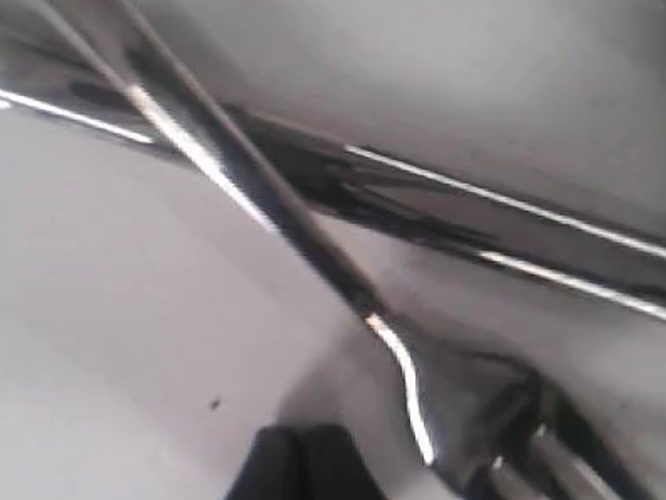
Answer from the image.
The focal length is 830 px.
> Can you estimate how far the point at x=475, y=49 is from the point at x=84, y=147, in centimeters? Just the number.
4.9
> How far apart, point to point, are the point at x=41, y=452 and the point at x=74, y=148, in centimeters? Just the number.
4.2
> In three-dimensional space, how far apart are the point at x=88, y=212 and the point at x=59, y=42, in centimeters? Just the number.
2.1
